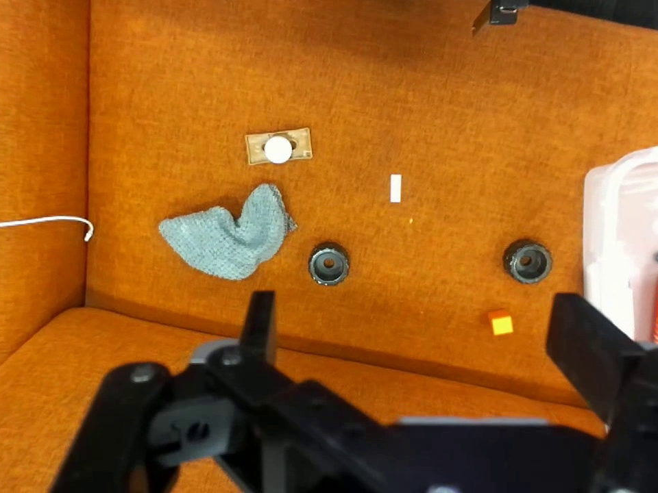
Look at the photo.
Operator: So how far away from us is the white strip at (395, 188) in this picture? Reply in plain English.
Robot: I'd estimate 71.9 cm.
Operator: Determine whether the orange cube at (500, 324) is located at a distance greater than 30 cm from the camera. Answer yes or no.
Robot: Yes
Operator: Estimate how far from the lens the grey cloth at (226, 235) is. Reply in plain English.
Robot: Its depth is about 68.5 cm.
